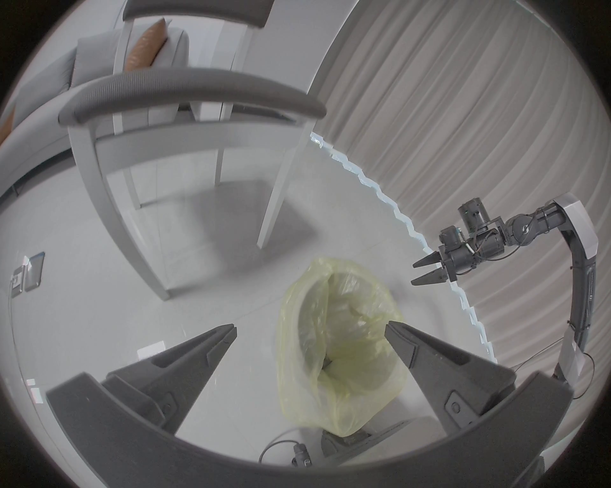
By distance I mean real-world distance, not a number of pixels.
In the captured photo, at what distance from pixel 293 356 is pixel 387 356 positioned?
0.186m

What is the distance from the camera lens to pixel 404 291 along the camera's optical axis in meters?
0.725

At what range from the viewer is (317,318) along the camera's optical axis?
22.8 centimetres

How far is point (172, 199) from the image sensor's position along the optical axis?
50.5cm

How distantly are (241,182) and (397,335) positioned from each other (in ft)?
2.633

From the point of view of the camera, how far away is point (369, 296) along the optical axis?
0.328 m

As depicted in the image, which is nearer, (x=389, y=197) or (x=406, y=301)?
(x=406, y=301)

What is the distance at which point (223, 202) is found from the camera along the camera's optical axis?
0.598m

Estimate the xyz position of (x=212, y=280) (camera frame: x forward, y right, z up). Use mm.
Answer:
(421, -263, -99)

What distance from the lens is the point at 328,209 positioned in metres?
0.857

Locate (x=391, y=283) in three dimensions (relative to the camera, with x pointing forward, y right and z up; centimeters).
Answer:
(72.0, 40.8, -18.4)

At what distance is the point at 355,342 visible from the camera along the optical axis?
33.0cm

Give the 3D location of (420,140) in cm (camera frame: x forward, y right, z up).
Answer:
(94.8, 85.9, 78.8)

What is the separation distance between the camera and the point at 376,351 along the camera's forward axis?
272mm

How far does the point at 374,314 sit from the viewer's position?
12.76 inches

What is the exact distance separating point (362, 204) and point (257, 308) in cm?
93.3

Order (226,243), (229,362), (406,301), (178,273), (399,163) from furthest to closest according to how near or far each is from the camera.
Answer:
(399,163) > (406,301) > (226,243) > (178,273) > (229,362)

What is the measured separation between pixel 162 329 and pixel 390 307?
0.527 metres

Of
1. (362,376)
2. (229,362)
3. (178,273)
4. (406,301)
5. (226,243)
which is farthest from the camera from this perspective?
(406,301)

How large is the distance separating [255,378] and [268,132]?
1.684 ft

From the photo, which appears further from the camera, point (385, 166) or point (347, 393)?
point (385, 166)

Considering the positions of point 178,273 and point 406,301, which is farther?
point 406,301

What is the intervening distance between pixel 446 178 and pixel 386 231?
0.657 m
